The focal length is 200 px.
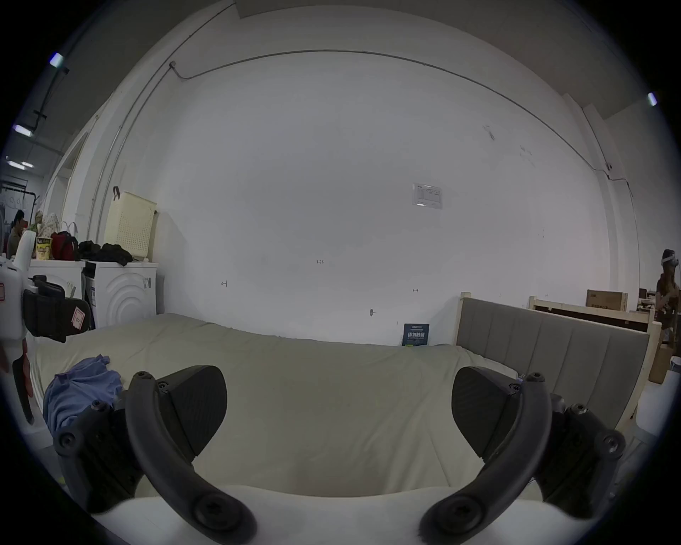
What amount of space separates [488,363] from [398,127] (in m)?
1.64

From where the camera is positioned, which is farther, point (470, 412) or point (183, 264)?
point (183, 264)

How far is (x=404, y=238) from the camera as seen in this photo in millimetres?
1229

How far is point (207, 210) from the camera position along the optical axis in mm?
1225

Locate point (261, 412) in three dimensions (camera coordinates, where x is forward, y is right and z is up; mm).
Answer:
(440, -219, -383)

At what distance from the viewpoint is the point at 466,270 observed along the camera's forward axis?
1218mm

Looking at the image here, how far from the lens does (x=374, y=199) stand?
4.040 ft

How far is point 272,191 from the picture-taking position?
1229 millimetres

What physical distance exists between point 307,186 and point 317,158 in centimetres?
23.1

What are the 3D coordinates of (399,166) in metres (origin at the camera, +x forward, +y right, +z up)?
(1.235, 0.410, 0.738)

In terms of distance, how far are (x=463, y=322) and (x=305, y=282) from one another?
101.5 cm

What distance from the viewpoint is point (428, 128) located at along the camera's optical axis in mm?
1235

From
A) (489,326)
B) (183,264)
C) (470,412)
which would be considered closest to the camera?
(470,412)

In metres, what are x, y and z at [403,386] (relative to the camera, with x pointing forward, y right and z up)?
(0.638, 0.229, -0.416)

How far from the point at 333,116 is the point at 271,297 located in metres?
1.40

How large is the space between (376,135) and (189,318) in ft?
6.03

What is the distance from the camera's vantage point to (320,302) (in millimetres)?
1214

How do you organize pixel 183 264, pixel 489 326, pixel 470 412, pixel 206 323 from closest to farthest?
pixel 470 412, pixel 489 326, pixel 206 323, pixel 183 264

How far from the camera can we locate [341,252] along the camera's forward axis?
4.016 feet

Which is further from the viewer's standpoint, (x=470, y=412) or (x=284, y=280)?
(x=284, y=280)

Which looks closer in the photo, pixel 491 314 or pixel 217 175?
pixel 491 314

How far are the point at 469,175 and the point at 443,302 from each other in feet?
3.27

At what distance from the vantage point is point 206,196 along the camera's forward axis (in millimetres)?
1227
